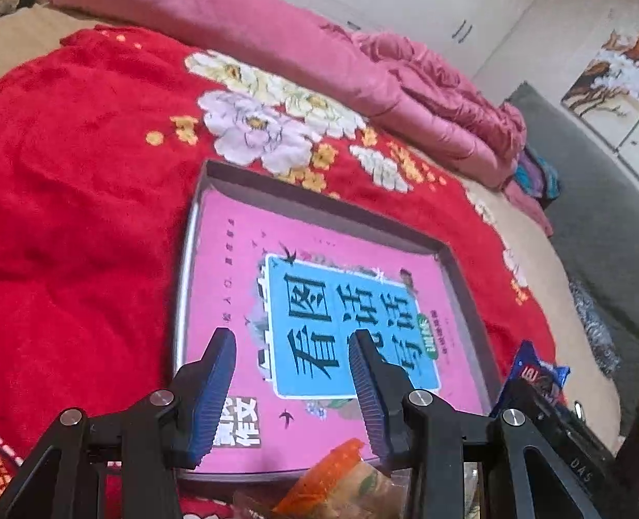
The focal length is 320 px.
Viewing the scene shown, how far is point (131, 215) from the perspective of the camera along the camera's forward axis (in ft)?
0.631

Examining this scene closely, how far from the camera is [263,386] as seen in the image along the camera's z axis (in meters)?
0.186

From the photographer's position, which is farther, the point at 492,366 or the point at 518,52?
the point at 518,52

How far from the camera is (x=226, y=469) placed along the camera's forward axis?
0.467 feet

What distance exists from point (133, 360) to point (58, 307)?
0.059 metres

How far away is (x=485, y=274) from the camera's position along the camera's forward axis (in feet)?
1.454

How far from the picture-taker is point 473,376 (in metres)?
0.302

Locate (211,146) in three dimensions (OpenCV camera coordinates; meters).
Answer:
(-0.110, -0.117, 0.300)

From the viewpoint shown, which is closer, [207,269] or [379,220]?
[207,269]

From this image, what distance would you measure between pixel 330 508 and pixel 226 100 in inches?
15.76

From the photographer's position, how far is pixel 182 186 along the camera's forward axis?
9.49 inches

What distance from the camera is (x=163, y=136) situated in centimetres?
26.4

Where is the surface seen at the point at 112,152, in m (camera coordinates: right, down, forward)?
(-0.172, -0.090, 0.216)

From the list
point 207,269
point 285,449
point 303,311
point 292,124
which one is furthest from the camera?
point 292,124

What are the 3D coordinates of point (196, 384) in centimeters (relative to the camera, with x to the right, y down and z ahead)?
(-3.4, 3.6, 8.1)

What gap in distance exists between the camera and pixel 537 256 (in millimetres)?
864

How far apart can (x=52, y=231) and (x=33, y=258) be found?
2.2 cm

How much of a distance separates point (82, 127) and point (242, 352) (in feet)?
0.783

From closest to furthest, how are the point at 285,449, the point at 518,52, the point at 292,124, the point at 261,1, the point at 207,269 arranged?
the point at 285,449 → the point at 207,269 → the point at 292,124 → the point at 261,1 → the point at 518,52

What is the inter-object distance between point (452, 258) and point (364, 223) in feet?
0.427

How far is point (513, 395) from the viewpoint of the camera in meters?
0.196

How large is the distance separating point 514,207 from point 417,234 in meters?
1.107

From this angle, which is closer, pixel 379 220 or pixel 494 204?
pixel 379 220
